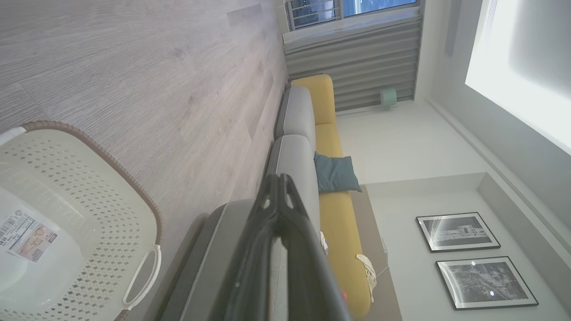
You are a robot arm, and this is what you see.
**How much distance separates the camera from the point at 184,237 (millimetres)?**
I'd say 731 mm.

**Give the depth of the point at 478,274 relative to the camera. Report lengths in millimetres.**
About 1895 mm from the camera.

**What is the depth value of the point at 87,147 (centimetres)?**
Approximately 32.7 cm.

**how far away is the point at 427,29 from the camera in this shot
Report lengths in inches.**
Approximately 127.3 in.

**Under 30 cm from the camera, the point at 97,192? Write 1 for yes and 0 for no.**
0

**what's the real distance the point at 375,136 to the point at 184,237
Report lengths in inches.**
Around 124.2 in, point to point.

